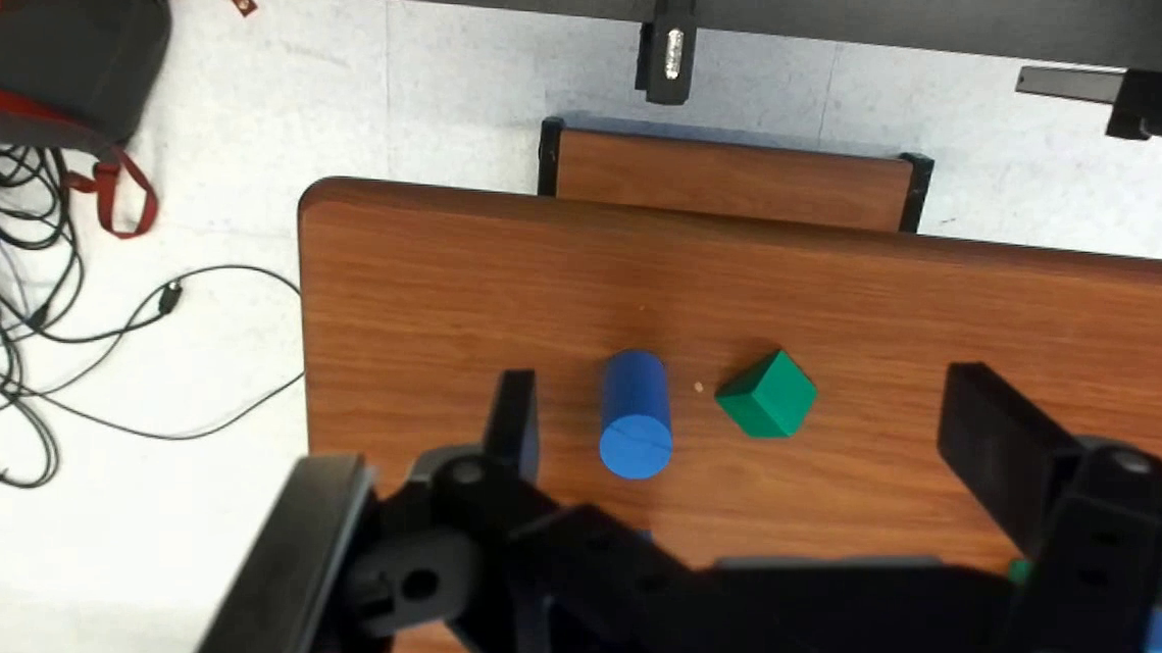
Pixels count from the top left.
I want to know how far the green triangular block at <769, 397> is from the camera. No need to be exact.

33 centimeters

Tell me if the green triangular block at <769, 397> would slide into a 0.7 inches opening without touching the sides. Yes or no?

No

